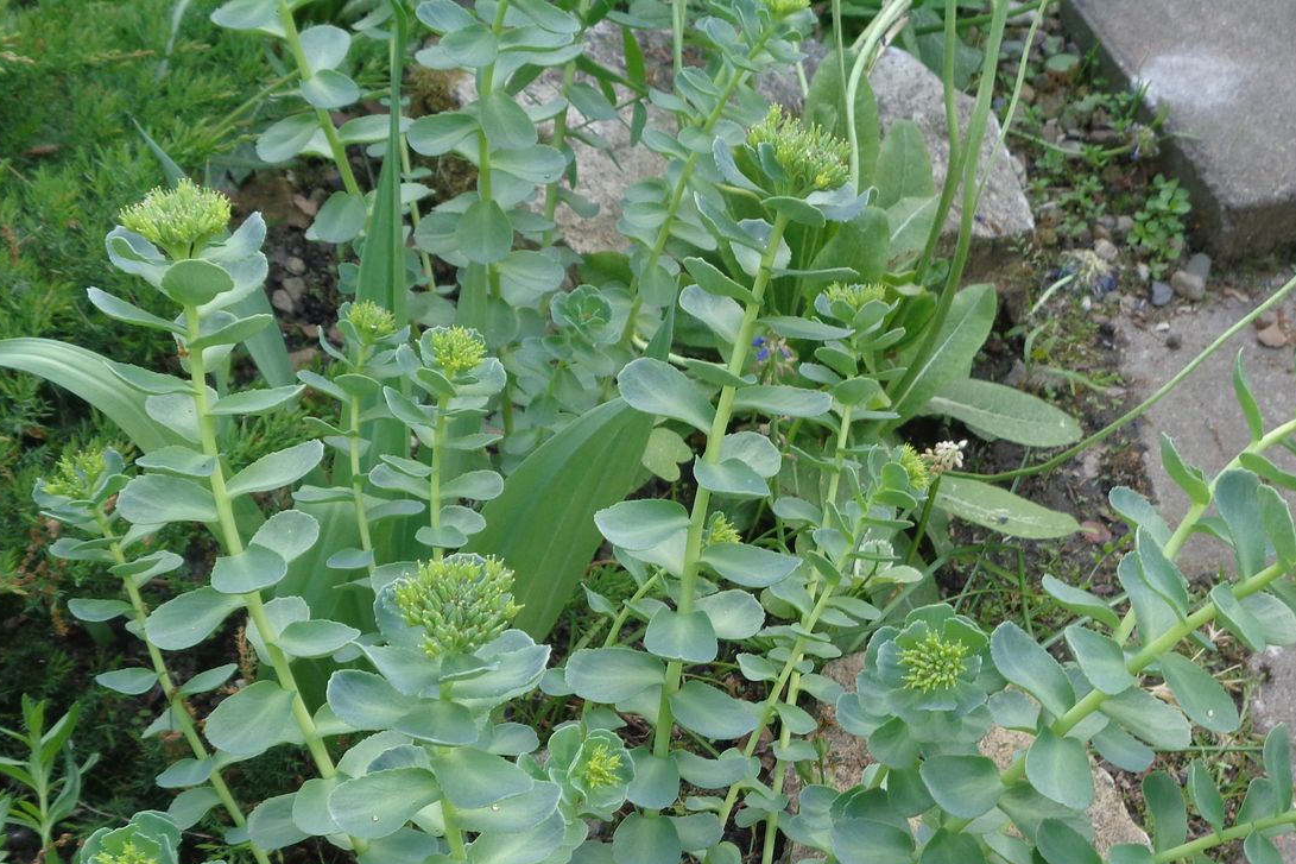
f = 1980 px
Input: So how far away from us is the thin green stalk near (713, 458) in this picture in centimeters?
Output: The range from the camera to the thin green stalk near (713, 458) is 71.4 centimeters.
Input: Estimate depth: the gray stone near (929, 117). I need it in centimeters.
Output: The picture puts the gray stone near (929, 117) at a depth of 130.0 centimeters.
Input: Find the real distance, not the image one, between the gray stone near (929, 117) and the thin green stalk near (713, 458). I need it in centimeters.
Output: Measured in 3D, the distance from the gray stone near (929, 117) to the thin green stalk near (713, 458) is 66.4 centimeters.
